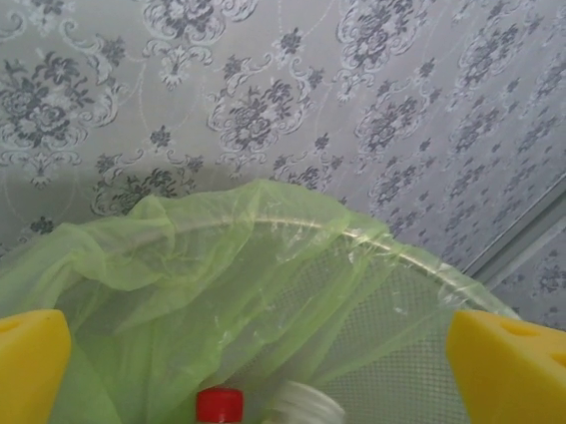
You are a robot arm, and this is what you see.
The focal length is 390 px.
Input: Relative to the gripper, is the red cap @ (x=220, y=405) on the left?
Output: yes
Input: By how much should the gripper move forward to bring its tips level with the green liner? Round it. Reply in plain English.
Output: Close to 3 inches.
Input: Work out how far the gripper fingertips are from the white cap @ (x=306, y=406). Round it. Reply in plain English.
Output: 8 inches, roughly.
Input: For the next grasp on the green liner, shift left or shift right? Reply in plain English.
Output: Left, as far as I can tell.
Input: Along the approach axis, how far is the red cap @ (x=220, y=405) ahead of the jaws? Round it. Reply in plain English.
Output: Roughly 4 inches.
